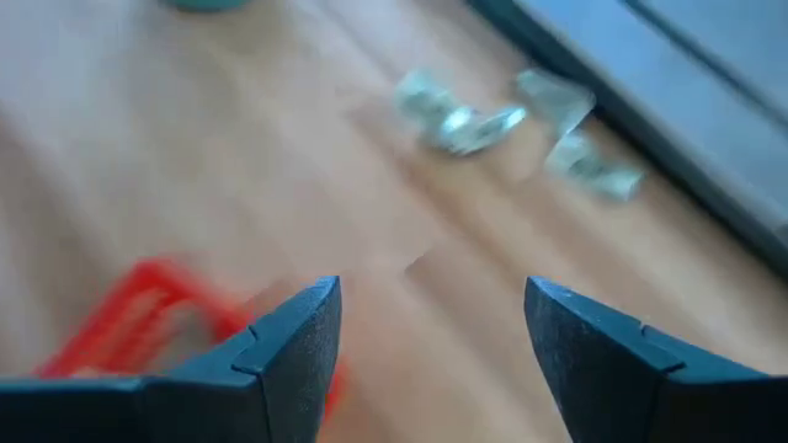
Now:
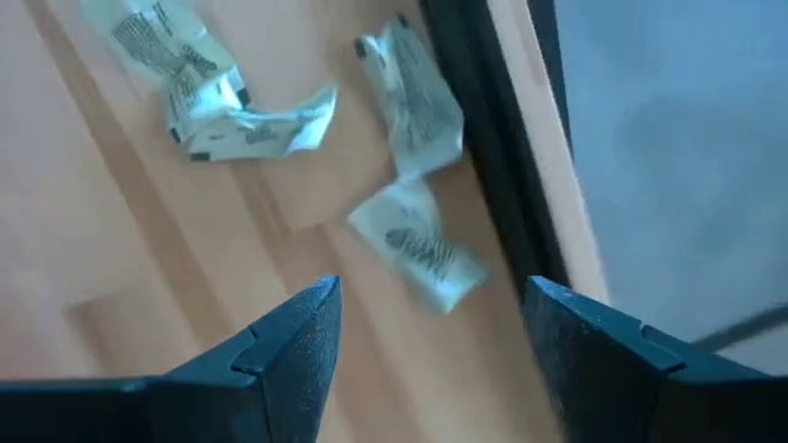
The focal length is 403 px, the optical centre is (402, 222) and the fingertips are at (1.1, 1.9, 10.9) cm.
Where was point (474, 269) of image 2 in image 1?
[632, 170]
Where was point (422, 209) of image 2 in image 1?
[585, 144]
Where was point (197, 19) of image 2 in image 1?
[438, 89]
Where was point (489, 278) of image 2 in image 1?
[642, 175]
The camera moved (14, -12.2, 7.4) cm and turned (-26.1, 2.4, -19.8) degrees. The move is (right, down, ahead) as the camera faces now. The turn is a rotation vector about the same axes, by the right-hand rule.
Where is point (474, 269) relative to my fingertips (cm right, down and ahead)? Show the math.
Same point in image 1: (632, 170)
Lens distortion: small
Corrected for the turn = (632, 170) rotated by (26.1, -2.4, 19.8) degrees = (675, 60)
Parallax in y = 60 - 269 = -209 px
Pixels from centre = 60 - 222 = -162 px
Depth = (focal length * move down - pixels from centre * move ahead) / parallax = (403 * (-12.2) - (-162) * 7.4) / (-209) = (-4916.6 - (-1198.8)) / (-209) = -3717.8 / (-209) = 17.8 cm
Right of the camera = (x - centre x) * depth / focal length = (474 - 402) * 17.8 / 403 = 3.2 cm
Down from the camera = (y - centre y) * depth / focal length = (269 - 222) * 17.8 / 403 = 2.1 cm
From the fingertips = (right, down, depth) - fingertips = (3.2, 2.1, 17.8) - (1.1, 1.9, 10.9) = (2.1, 0.2, 6.9) cm
Would the fingertips close on that exact spot? no
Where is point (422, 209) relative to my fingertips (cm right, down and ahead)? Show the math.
Same point in image 1: (585, 144)
Lens distortion: small
Corrected for the turn = (585, 144) rotated by (26.1, -2.4, 19.8) degrees = (648, 10)
Parallax in x = 648 - 422 = 226 px
Pixels from centre = 648 - 402 = 246 px
Depth = (focal length * move right - pixels from centre * move ahead) / parallax = (403 * 14 - 246 * 7.4) / 226 = (5642 - 1820.4) / 226 = 3821.6 / 226 = 16.9 cm
Right of the camera = (x - centre x) * depth / focal length = (422 - 402) * 16.9 / 403 = 0.8 cm
Down from the camera = (y - centre y) * depth / focal length = (209 - 222) * 16.9 / 403 = -0.5 cm
From the fingertips = (right, down, depth) - fingertips = (0.8, -0.5, 16.9) - (1.1, 1.9, 10.9) = (-0.3, -2.4, 6.0) cm
Would the fingertips close on that exact spot? no
